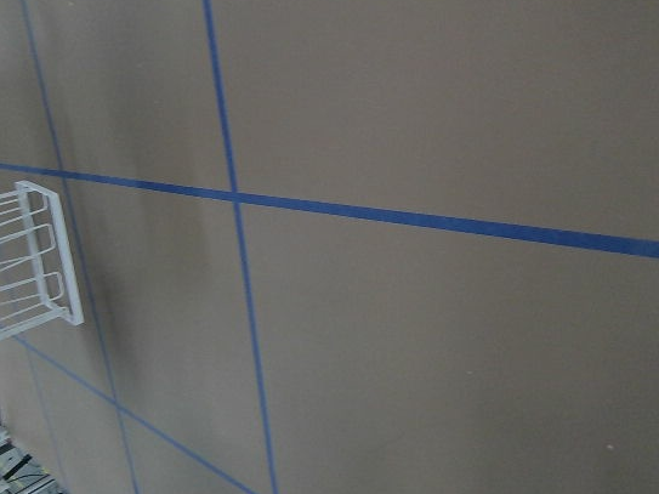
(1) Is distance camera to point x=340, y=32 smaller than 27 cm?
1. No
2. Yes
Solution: 1
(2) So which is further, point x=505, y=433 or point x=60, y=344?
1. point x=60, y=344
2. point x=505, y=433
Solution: 1
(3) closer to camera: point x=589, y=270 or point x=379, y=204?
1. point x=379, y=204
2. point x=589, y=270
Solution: 2
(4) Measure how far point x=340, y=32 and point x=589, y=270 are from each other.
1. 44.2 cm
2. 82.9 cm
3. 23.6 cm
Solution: 3
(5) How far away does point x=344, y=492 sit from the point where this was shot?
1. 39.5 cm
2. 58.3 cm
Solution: 2
